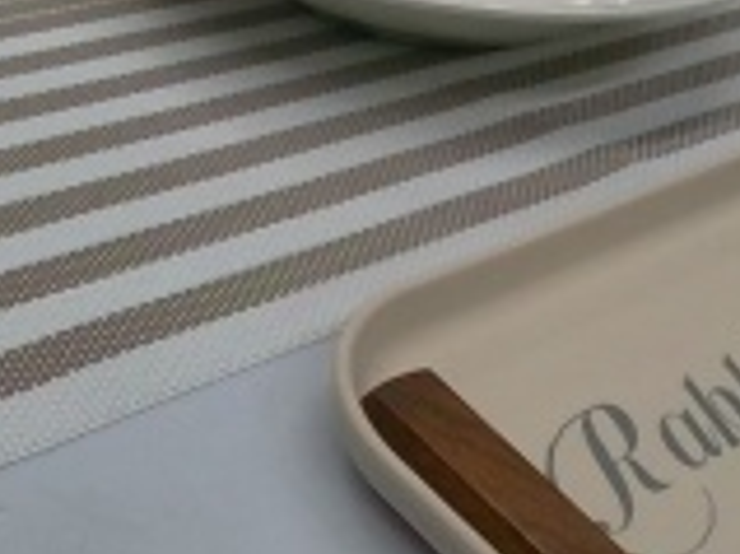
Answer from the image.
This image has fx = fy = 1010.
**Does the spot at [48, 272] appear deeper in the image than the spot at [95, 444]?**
yes

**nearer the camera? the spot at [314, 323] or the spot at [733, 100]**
the spot at [314, 323]

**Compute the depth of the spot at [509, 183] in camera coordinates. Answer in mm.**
about 273 mm

